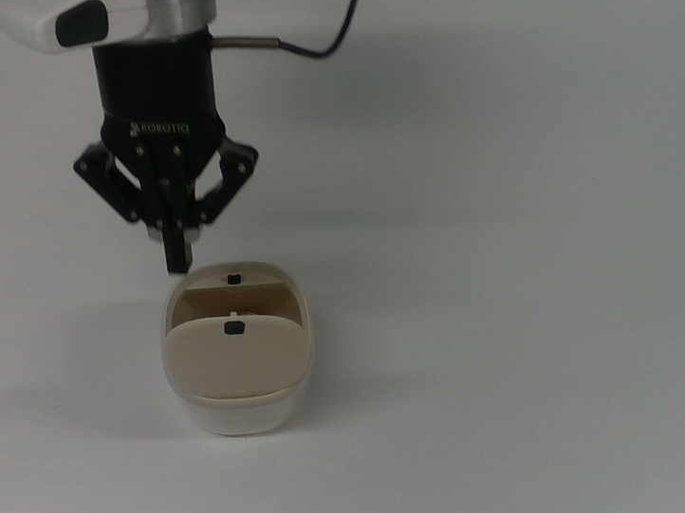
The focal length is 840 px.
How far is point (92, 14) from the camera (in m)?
0.48
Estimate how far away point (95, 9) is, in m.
0.48
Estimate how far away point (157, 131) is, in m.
0.56
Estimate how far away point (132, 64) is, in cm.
51.5
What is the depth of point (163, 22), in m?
0.50
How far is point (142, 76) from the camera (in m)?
0.52
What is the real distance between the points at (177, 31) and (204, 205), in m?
0.13
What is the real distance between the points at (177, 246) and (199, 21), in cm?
16.8
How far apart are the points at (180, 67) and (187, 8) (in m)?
0.04
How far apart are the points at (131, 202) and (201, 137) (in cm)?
7.4
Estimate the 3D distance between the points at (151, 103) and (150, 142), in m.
0.05
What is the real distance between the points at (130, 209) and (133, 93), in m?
0.10
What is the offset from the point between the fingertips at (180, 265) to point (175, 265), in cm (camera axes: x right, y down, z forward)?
-0.2, 0.0, -1.0
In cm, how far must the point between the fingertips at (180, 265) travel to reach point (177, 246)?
2.6
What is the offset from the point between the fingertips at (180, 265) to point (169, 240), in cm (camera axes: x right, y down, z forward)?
-0.5, -1.9, -2.3
